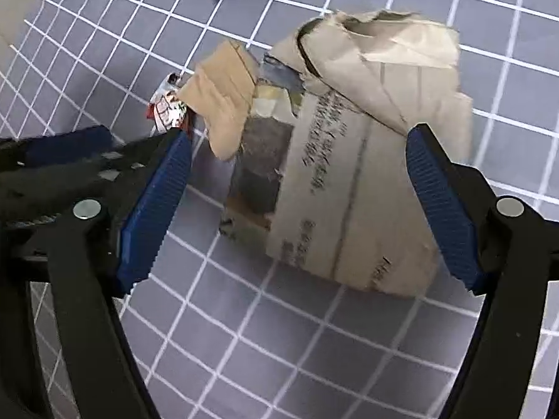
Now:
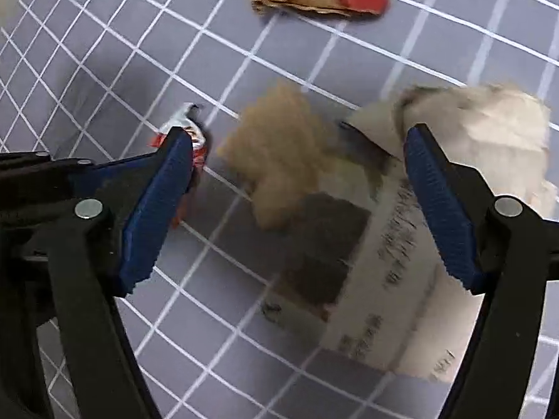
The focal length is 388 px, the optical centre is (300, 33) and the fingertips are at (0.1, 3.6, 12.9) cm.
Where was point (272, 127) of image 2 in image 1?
[221, 74]
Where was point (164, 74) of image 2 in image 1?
[142, 53]
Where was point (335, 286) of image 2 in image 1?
[273, 196]
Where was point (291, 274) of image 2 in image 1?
[237, 189]
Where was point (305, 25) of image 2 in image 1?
out of view
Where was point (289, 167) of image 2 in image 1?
[233, 101]
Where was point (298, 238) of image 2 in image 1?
[240, 157]
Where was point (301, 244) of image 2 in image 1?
[242, 162]
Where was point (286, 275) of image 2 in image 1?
[233, 190]
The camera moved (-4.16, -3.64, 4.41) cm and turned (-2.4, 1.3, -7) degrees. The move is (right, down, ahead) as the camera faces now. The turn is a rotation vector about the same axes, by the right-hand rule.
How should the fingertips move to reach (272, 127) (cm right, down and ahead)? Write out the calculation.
Match in image 1: (221, 74)
Lens distortion: small
With the camera's turn undone = (221, 74) rotated by (2.4, -1.3, 7) degrees = (209, 47)
Disparity in y = 47 - 127 = -80 px
Pixels from centre = 47 - 33 = 14 px
Depth = (focal length × move down - pixels from centre × move ahead) / disparity = (388 × (-3.64) - 14 × 4.41) / (-80) = (-1412.32 - 61.74) / (-80) = -1474.06 / (-80) = 18.4 cm
Right of the camera ≈ -1.4 cm
Down from the camera ≈ 4.6 cm
From the fingertips = (right, down, depth) - fingertips = (-1.4, 4.6, 18.4) - (0.1, 3.6, 12.9) = (-1.5, 1.0, 5.5) cm
Between the fingers? no
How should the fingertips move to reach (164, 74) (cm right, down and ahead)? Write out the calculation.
Match in image 1: (142, 53)
Lens distortion: small
With the camera's turn undone = (142, 53) rotated by (2.4, -1.3, 7) degrees = (131, 17)
Disparity in y = 17 - 74 = -57 px
Pixels from centre = 17 - 33 = -16 px
Depth = (focal length × move down - pixels from centre × move ahead) / disparity = (388 × (-3.64) - (-16) × 4.41) / (-57) = (-1412.32 - (-70.56)) / (-57) = -1341.76 / (-57) = 23.5 cm
Right of the camera ≈ -8.7 cm
Down from the camera ≈ 2.6 cm
From the fingertips = (right, down, depth) - fingertips = (-8.7, 2.6, 23.5) - (0.1, 3.6, 12.9) = (-8.8, -1.0, 10.6) cm
Between the fingers? no
